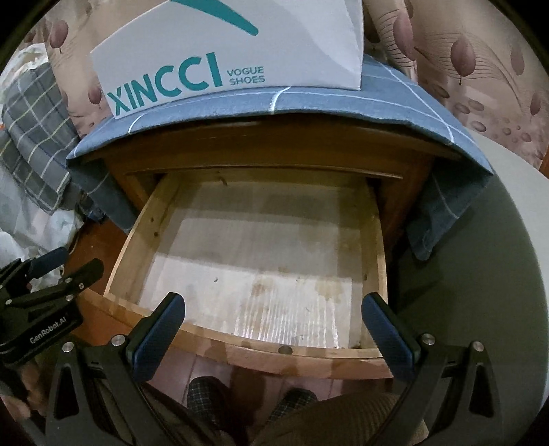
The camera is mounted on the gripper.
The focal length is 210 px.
I need to know which of the spot at pixel <133, 319> and the spot at pixel <315, 362> is farther from the camera.
the spot at pixel <133, 319>
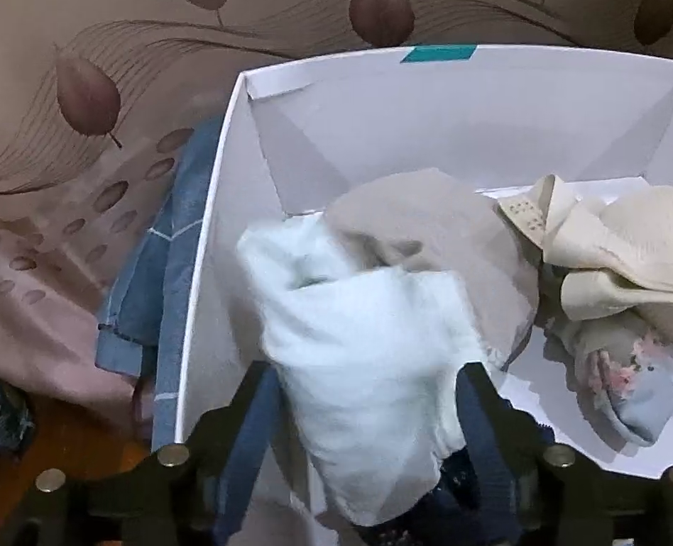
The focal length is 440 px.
I need to know which of the spot at pixel <135, 451> and the spot at pixel <164, 401> is farther from the camera.
the spot at pixel <135, 451>
